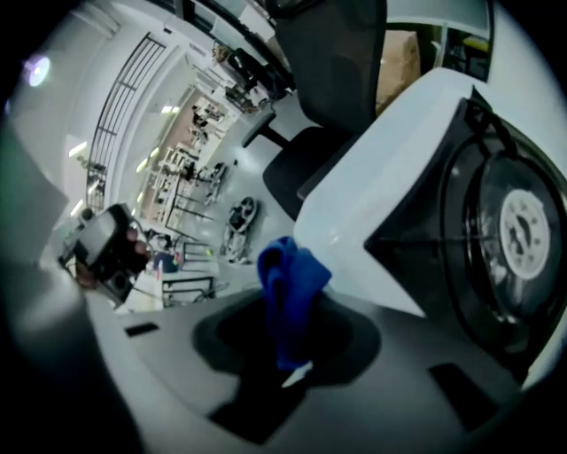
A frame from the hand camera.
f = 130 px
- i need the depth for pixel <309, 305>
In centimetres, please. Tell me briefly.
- Approximately 8 centimeters.
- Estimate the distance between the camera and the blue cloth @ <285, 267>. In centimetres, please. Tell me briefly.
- About 10 centimeters from the camera.
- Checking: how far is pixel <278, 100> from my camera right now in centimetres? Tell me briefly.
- Looks like 208 centimeters.
